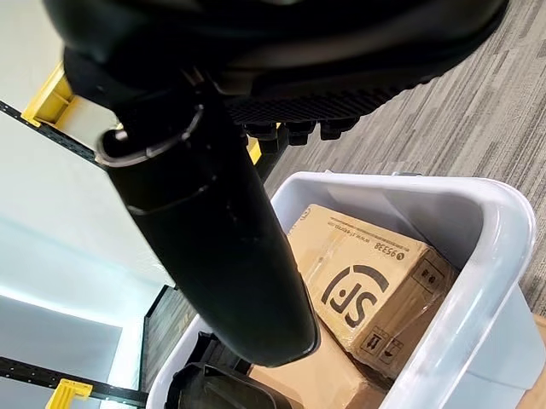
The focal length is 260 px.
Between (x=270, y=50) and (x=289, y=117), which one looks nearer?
(x=270, y=50)

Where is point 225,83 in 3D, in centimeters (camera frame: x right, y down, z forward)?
(-0.9, -2.6, 5.2)

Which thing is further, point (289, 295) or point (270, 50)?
point (289, 295)

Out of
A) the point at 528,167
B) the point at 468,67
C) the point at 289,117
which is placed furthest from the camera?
the point at 468,67

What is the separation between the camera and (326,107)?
62 millimetres

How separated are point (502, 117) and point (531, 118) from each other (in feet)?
0.25

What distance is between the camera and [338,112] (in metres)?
0.07

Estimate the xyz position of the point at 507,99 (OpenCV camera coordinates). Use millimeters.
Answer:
(691, -333, 749)

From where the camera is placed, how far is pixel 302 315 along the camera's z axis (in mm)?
78

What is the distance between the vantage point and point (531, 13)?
2.715 feet

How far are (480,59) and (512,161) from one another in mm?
481

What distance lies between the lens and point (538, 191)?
1.884 ft

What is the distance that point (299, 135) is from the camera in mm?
111

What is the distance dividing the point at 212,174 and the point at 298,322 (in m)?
0.05

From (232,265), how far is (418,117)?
113.6cm

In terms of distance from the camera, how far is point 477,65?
89.2cm

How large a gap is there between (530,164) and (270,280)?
2.780ft

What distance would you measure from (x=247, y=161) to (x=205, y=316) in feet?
0.15

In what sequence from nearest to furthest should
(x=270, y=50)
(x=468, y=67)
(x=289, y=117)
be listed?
(x=270, y=50) < (x=289, y=117) < (x=468, y=67)

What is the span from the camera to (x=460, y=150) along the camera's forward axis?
2.576 feet

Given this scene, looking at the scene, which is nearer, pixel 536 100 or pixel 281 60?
pixel 281 60

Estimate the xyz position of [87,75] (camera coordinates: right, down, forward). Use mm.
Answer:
(-34, -25, 46)

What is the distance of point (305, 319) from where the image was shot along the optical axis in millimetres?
79
